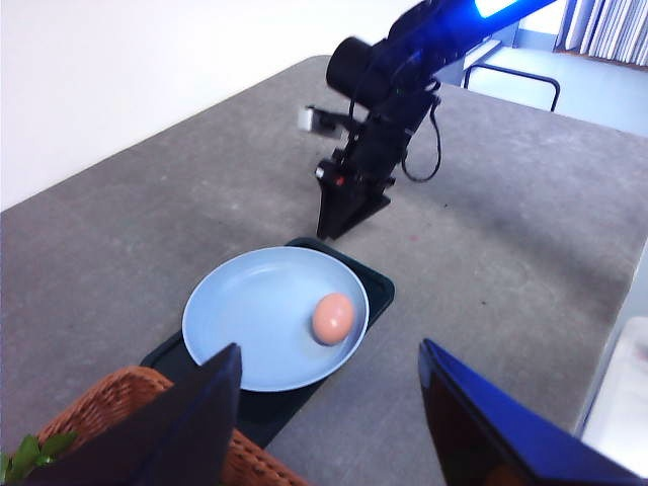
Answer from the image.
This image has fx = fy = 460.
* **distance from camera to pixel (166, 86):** 86.3 cm
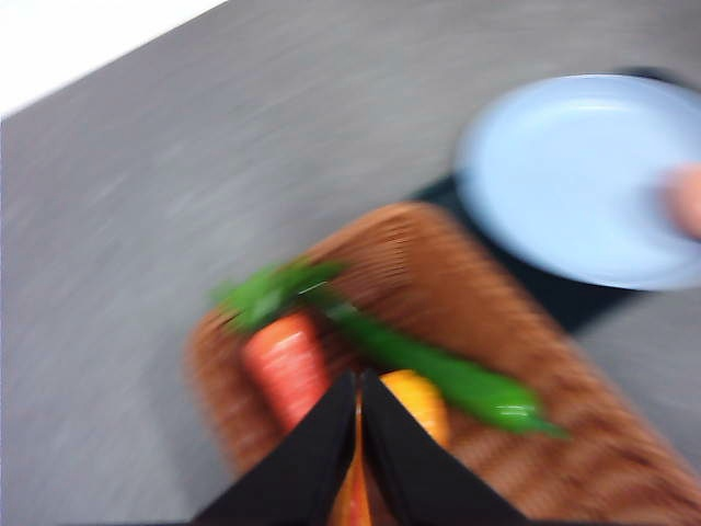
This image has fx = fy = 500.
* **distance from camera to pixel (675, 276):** 35.2 cm
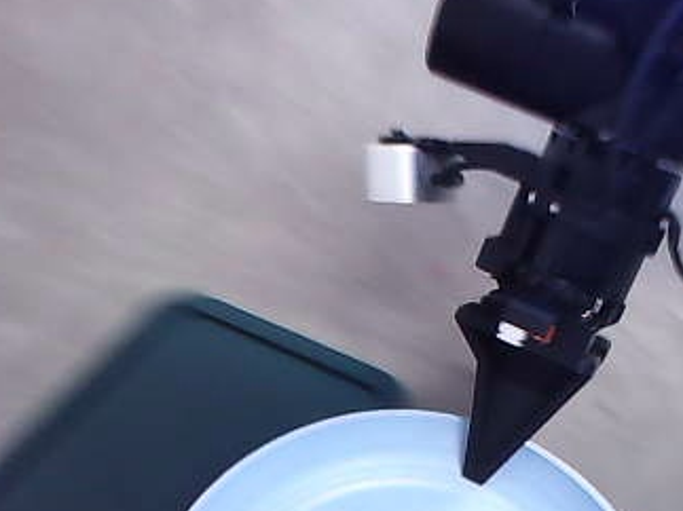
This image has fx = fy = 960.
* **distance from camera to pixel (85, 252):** 62.5 cm
